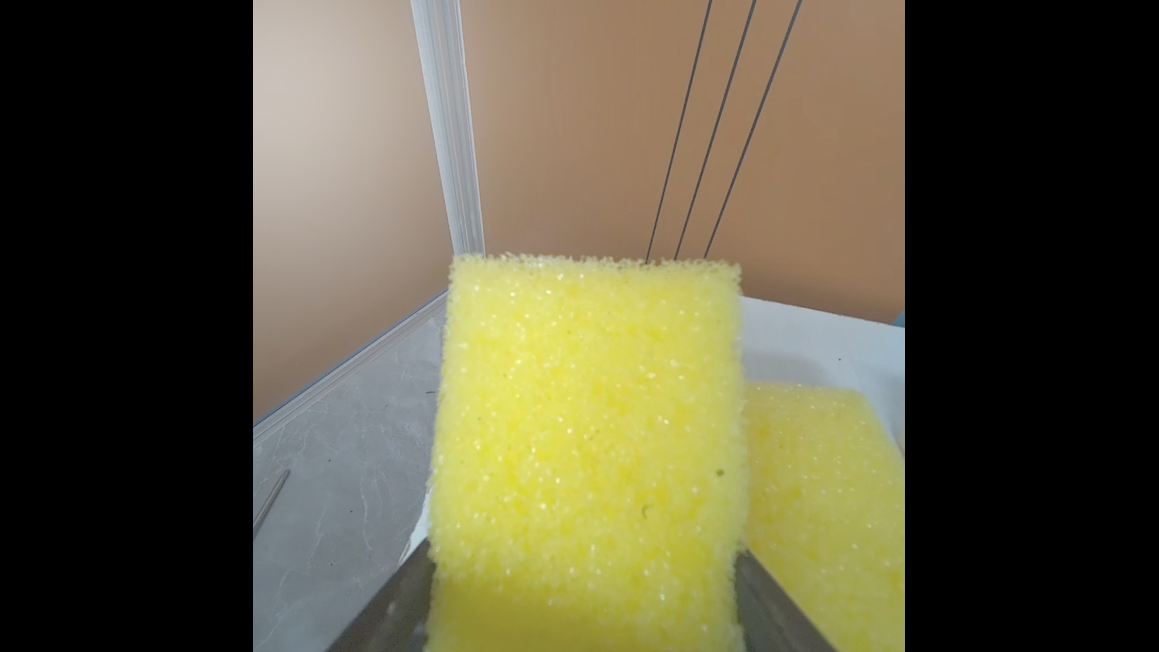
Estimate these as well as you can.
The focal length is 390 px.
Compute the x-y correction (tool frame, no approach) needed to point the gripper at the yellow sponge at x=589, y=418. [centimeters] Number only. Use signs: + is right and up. [-0.1, 3.8]
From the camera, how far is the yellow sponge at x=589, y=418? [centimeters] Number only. 8.0
